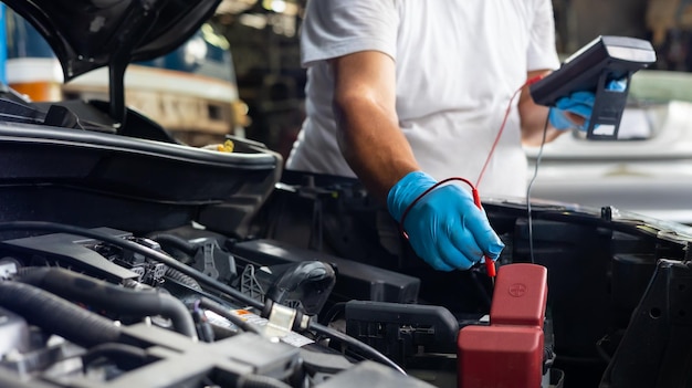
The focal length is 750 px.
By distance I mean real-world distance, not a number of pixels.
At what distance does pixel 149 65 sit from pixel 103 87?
1.45 feet

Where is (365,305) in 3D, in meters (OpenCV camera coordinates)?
(0.03, 0.17, 1.12)

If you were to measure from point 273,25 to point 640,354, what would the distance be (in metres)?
8.75

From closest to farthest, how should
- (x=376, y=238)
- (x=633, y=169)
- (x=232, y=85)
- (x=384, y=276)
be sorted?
(x=384, y=276) → (x=376, y=238) → (x=633, y=169) → (x=232, y=85)

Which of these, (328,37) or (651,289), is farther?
(328,37)

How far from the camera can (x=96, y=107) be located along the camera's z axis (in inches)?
69.4

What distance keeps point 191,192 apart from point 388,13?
0.67 m

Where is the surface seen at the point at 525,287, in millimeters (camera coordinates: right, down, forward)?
(237, 124, 993)

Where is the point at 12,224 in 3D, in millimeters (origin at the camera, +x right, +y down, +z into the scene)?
(-444, 41, 1003)

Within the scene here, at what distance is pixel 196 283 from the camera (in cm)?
111

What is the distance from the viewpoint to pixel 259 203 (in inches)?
61.4

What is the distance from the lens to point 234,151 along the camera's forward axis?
5.05 feet

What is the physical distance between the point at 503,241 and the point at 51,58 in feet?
9.97

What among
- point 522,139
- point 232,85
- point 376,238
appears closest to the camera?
point 376,238

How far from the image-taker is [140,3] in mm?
1560

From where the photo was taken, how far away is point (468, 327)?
3.10 ft

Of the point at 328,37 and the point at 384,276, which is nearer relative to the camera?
the point at 384,276

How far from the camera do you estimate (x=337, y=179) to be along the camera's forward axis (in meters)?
1.73

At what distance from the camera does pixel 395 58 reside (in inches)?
69.5

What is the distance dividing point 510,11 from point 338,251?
0.81 meters

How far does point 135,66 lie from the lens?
4.39m

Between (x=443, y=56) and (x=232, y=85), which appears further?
(x=232, y=85)

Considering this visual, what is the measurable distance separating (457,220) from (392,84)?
567 millimetres
